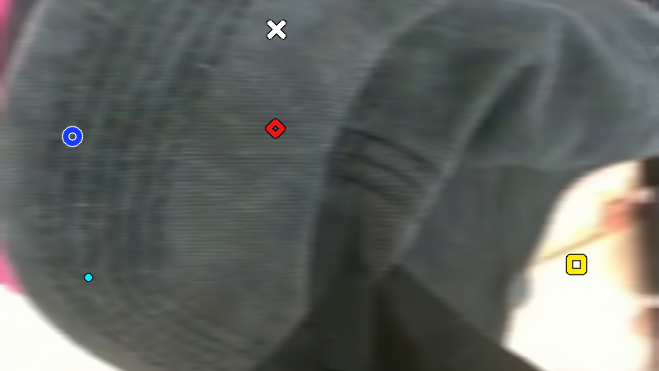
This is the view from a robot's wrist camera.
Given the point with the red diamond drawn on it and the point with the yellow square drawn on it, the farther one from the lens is the point with the yellow square drawn on it.
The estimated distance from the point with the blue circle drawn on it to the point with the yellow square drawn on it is 0.44 m.
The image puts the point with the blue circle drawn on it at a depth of 0.10 m.
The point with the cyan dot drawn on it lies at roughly 0.11 m from the camera.
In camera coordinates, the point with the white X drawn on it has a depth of 0.10 m.
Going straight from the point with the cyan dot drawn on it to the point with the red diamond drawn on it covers 0.05 m.
